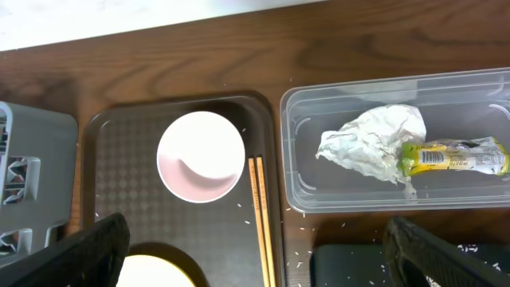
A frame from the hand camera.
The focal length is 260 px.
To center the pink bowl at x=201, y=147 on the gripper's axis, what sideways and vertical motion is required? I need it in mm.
77 mm to the left, 93 mm down
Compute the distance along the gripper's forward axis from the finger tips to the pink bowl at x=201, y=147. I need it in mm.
about 268 mm
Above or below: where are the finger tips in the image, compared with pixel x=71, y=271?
above
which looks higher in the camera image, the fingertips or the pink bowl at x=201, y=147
the pink bowl at x=201, y=147
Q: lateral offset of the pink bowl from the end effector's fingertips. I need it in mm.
77 mm to the left
